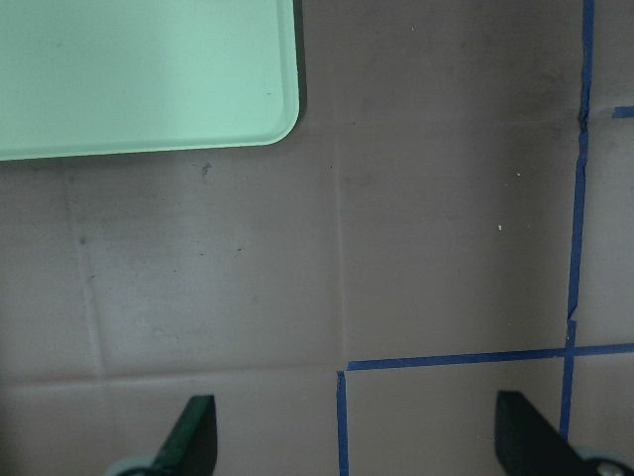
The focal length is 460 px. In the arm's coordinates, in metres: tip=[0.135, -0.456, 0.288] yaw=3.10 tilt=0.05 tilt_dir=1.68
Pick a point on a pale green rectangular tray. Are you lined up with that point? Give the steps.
Pale green rectangular tray: pixel (140, 69)
Spot straight below the gripper: (330, 254)
Offset right in the image ≈ -0.167 m
Offset up in the image ≈ 0.174 m
Image right, in the arm's axes = (cos(yaw), sin(yaw)) = (cos(3.10), sin(3.10)) = (-0.999, 0.042)
Image up, in the arm's axes = (-sin(yaw), cos(yaw)) = (-0.042, -0.999)
Move = offset right × image right + offset up × image up = -0.167 × (-0.999, 0.042) + 0.174 × (-0.042, -0.999) = (0.160, -0.181) m
Target = tip + move = (0.135, -0.456) + (0.160, -0.181) = (0.295, -0.637) m
Distance to move = √(0.160² + (-0.181)²) = 0.242 m
Lined up (within 0.02 m)? 0.242 ≥ 0.02, so no
